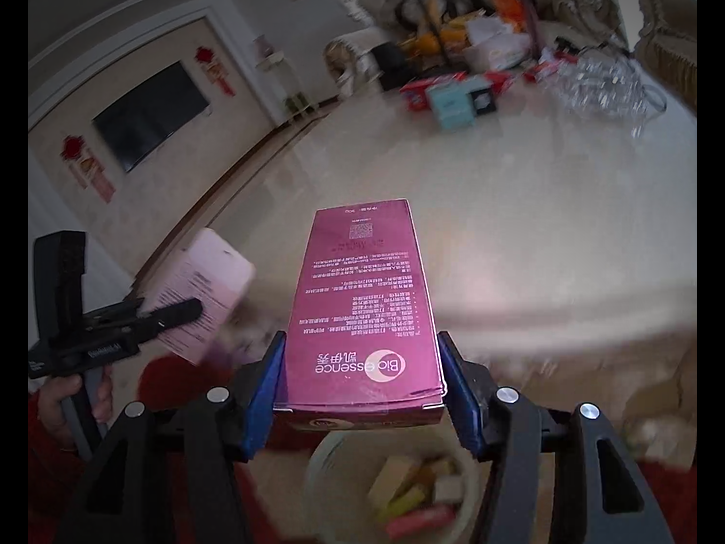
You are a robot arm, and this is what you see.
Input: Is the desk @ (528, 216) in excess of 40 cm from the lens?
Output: No
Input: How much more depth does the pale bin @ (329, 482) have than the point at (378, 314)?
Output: 27.1 cm
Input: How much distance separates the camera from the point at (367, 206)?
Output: 15.5 cm
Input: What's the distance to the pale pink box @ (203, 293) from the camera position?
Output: 21.2 cm
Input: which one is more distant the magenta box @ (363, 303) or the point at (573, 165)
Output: The point at (573, 165)
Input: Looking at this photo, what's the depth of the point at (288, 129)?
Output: 331.7 cm
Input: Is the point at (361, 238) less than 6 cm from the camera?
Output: No
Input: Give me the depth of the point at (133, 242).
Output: 225.6 cm
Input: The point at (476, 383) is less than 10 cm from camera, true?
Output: Yes
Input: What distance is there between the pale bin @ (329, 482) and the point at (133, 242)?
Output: 294.3 cm
